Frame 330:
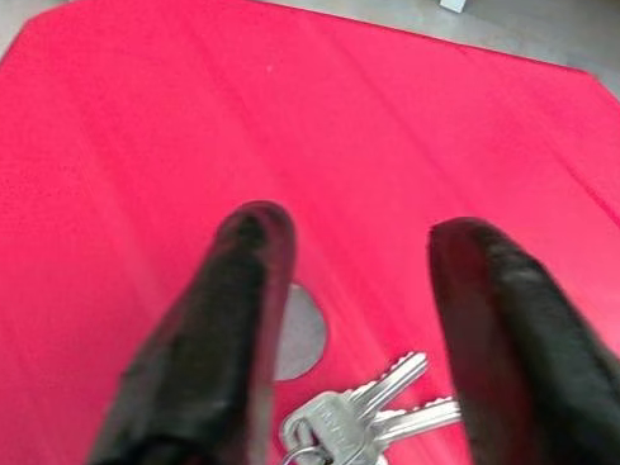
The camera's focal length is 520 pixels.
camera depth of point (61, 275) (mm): 152
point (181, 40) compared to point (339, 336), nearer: point (339, 336)
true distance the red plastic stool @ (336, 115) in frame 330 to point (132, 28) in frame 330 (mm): 85
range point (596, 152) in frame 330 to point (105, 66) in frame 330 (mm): 179
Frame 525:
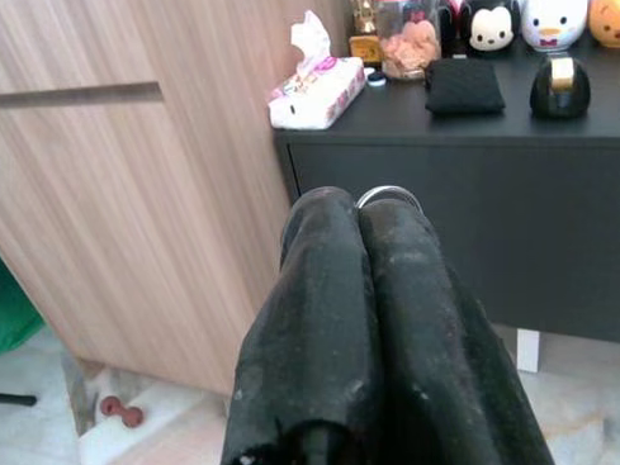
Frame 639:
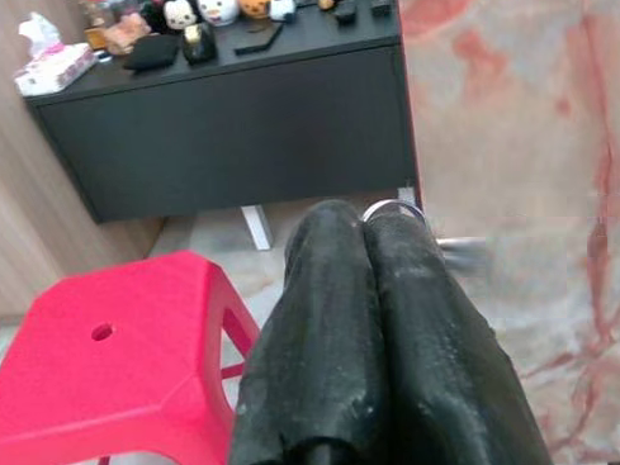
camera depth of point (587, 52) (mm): 328
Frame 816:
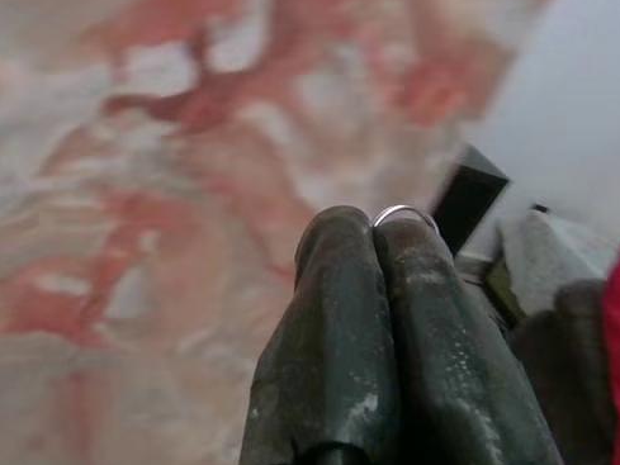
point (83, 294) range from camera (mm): 252
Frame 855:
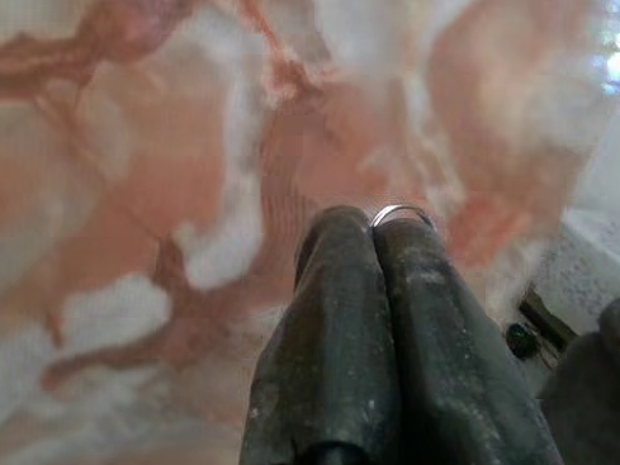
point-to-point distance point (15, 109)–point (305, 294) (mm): 73
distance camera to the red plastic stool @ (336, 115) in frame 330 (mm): 177
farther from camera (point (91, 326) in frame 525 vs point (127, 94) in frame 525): point (91, 326) in frame 525
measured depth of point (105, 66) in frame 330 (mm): 182
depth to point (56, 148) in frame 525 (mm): 696
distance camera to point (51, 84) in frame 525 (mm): 620
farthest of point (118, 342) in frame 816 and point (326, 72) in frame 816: point (118, 342) in frame 816
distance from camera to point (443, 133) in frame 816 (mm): 267
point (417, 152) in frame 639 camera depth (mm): 378
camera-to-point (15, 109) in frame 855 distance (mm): 99
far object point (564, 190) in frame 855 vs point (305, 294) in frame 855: point (564, 190) in frame 855
